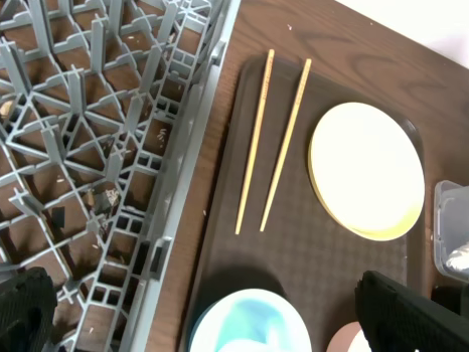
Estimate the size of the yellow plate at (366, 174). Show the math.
True size ≈ 18.6 cm
Edge pixels: (334, 107), (398, 236)
Size in pixels = √((398 - 334)² + (236 - 107)²) = 144 px
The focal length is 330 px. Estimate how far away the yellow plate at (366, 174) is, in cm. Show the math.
Distance from the camera = focal length × true size / size in pixels = 330 × 18.6 / 144 = 42.6 cm
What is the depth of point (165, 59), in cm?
37.6
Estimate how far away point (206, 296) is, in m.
0.335
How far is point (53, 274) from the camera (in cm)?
29.2
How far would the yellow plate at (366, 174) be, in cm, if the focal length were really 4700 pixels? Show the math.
Distance from the camera = focal length × true size / size in pixels = 4700 × 18.6 / 144 = 607.1 cm
